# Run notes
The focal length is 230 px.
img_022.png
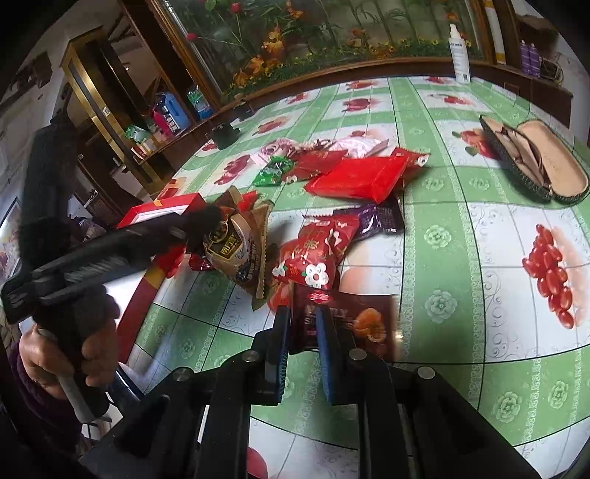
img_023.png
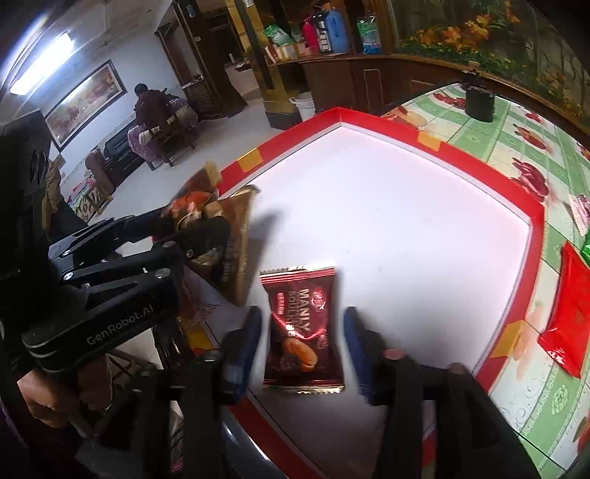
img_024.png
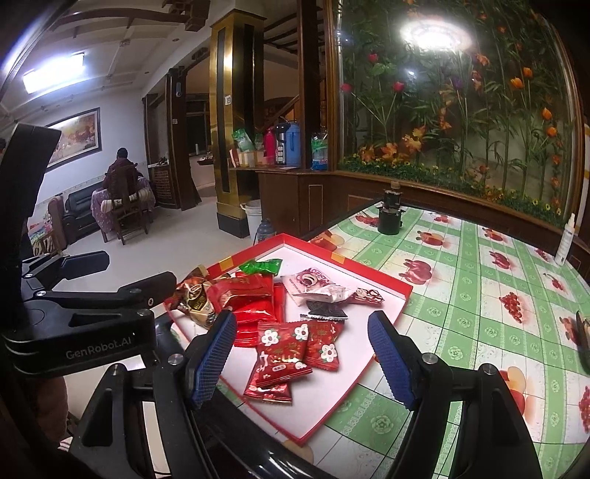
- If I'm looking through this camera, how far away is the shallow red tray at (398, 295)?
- 320mm.
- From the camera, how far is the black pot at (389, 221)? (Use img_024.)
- 519mm.
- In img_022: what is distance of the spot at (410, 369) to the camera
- 110mm.
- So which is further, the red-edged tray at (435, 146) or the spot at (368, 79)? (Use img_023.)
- The spot at (368, 79).
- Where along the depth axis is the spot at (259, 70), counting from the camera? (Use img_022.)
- 1046mm.
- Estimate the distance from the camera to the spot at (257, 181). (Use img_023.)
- 226mm.
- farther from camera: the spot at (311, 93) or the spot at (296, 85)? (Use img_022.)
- The spot at (296, 85).
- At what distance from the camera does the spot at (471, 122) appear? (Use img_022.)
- 228mm.
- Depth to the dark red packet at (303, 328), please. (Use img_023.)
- 121mm.
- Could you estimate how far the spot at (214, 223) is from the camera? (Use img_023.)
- 133mm.
